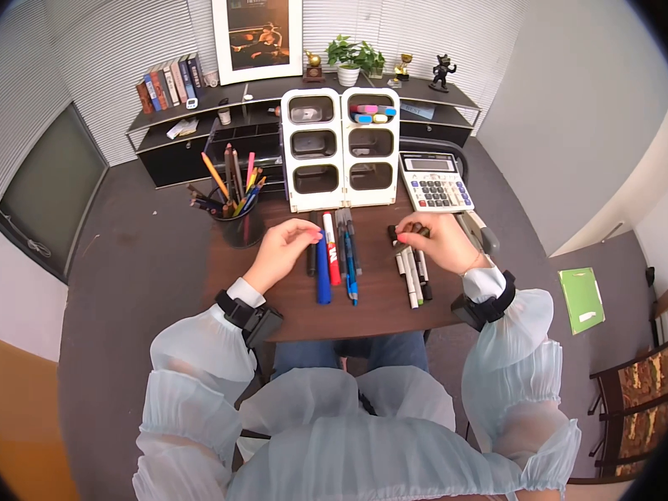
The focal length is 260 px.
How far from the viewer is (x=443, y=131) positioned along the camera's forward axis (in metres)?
1.36

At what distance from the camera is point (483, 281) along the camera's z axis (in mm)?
285

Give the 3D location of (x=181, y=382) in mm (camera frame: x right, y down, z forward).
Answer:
(-192, 170, 252)

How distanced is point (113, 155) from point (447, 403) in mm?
2504

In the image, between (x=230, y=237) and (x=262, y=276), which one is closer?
(x=262, y=276)

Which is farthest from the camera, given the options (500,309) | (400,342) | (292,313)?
(400,342)

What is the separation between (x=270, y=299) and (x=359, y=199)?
25.2cm

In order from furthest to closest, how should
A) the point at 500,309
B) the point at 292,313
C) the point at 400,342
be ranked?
1. the point at 400,342
2. the point at 292,313
3. the point at 500,309

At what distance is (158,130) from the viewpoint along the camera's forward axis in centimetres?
113.3

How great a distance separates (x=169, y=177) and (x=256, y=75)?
2.713 ft

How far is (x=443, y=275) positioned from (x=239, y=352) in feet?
1.21

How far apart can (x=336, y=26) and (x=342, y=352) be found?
1.64 metres

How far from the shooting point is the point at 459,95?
4.091ft

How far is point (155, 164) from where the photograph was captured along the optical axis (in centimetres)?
127.1

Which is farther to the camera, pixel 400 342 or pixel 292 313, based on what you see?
pixel 400 342

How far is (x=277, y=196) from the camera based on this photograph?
1.617 feet

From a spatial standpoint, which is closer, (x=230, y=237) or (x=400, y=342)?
(x=230, y=237)

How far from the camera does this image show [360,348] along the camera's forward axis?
0.75m

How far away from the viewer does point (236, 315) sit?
0.32 m

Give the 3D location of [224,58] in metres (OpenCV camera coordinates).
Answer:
(-0.596, -1.079, 1.037)

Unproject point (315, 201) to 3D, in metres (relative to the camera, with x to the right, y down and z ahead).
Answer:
(-0.036, -0.093, 0.482)

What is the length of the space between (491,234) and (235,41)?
150.6cm

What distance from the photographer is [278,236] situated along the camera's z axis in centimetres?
35.5
